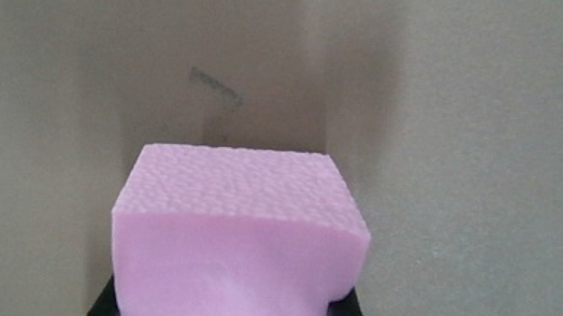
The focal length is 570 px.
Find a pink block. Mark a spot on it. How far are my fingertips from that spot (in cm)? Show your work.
Where the fingertips would meet: pixel (232, 315), depth ≈ 16.4 cm
Pink block: pixel (238, 241), depth ≈ 12.5 cm
Ahead = object depth − fingertip depth = 12.5 − 16.4 = -3.9 cm
Right of the fingertips ≈ 0.4 cm
Down from the fingertips ≈ -3.1 cm
Distance = √(ahead² + right² + down²) = √((-3.9)² + 0.4² + (-3.1)²) = 5.0 cm
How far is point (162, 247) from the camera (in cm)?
12.4
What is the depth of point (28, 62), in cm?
19.4
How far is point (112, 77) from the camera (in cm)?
19.2
